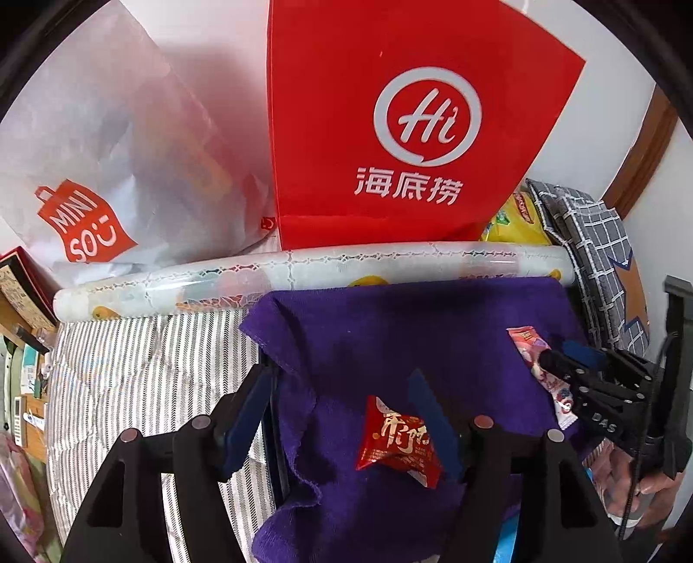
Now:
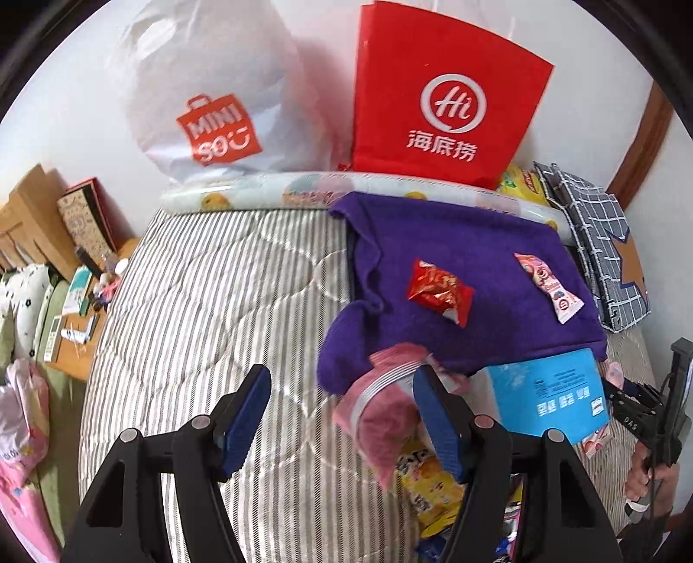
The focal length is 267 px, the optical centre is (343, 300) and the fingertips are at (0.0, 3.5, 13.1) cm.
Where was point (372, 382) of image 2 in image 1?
out of view
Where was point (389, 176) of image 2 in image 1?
[326, 253]
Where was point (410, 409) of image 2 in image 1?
out of view
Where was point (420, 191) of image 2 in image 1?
[375, 274]
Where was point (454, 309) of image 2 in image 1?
[420, 471]
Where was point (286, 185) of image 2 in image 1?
[177, 291]
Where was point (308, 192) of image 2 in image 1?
[207, 299]
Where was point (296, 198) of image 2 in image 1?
[193, 307]
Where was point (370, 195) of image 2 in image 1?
[299, 294]
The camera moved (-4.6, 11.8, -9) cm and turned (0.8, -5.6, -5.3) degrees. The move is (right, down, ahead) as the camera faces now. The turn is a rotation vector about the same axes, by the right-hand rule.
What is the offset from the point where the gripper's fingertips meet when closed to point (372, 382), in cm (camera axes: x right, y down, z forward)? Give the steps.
Match in image 1: out of view, so can't triangulate
Depth ≈ 14.9 cm
Right of the camera = (x − centre x) × depth / focal length = (372 − 343) × 14.9 / 267 = 1.6 cm
Down from the camera = (y − centre y) × depth / focal length = (382 − 300) × 14.9 / 267 = 4.6 cm
Offset = (right, down, depth) − fingertips = (1.6, 4.6, 14.9) − (0.0, 3.5, 13.1) = (1.6, 1.1, 1.8) cm
Between the fingers? maybe
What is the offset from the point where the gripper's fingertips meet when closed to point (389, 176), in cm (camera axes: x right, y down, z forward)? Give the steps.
Match in image 1: (326, 253)
Lens distortion: too large to triangulate
Depth ≈ 29.4 cm
Right of the camera ≈ 5.6 cm
Down from the camera ≈ -15.1 cm
Offset = (right, down, depth) − fingertips = (5.6, -15.1, 29.4) − (0.0, 3.5, 13.1) = (5.6, -18.6, 16.3) cm
Between the fingers? no
